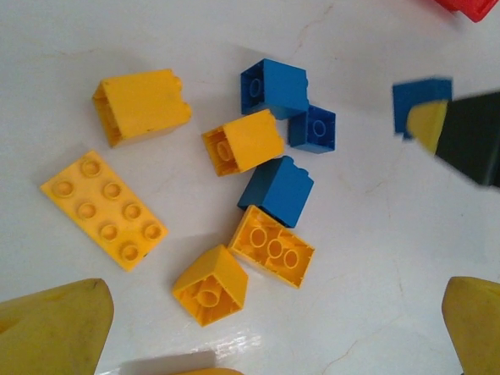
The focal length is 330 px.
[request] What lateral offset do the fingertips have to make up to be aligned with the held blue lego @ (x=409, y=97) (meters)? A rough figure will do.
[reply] right 0.10
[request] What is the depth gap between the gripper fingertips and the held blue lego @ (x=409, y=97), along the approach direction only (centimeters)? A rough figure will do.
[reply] 17
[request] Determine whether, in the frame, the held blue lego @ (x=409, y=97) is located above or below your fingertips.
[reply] above
